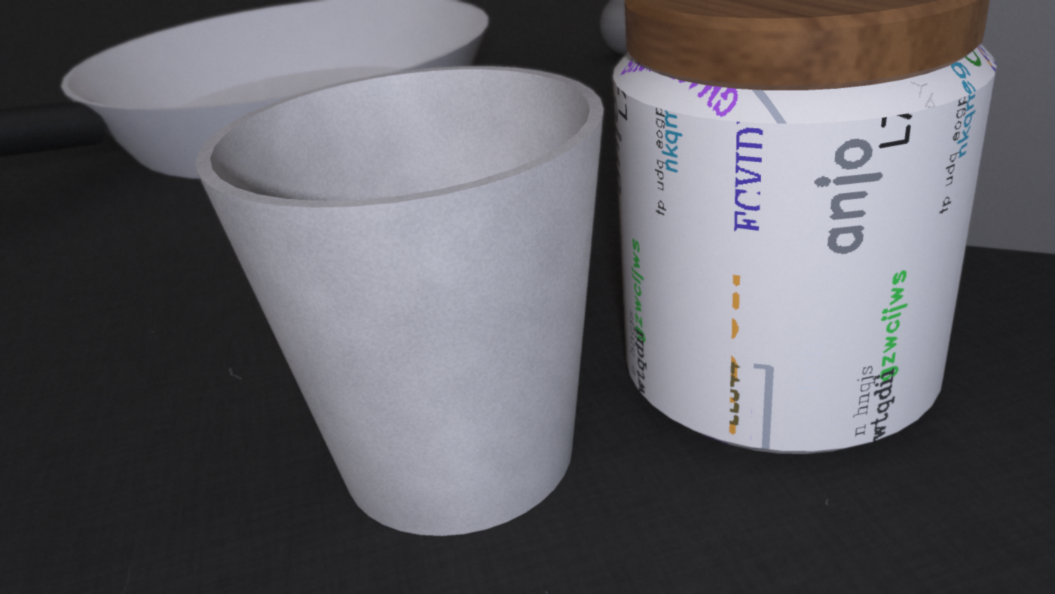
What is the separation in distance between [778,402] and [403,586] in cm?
10.0

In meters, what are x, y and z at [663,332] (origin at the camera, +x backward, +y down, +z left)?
(-0.226, 0.009, -0.035)

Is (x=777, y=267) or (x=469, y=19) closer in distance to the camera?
(x=777, y=267)

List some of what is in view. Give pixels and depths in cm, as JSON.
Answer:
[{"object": "pan", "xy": [236, 73], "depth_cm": 59.5}, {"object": "jar", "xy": [796, 209], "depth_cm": 18.9}]

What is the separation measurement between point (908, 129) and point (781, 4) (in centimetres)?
3.7

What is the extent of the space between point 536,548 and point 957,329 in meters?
0.154

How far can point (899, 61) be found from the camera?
177 millimetres

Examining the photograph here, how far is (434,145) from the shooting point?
240mm

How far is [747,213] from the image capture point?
193 millimetres

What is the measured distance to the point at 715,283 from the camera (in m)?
0.206

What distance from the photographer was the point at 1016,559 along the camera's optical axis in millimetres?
193

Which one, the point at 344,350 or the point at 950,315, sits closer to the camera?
the point at 344,350

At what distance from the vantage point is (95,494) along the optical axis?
0.243 metres

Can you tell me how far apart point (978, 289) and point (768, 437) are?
11.9 centimetres

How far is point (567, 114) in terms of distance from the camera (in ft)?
0.698

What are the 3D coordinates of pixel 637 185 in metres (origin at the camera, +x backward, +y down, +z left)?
(-0.215, -0.028, -0.027)

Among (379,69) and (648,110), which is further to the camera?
(379,69)

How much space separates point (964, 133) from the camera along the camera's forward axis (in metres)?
0.190
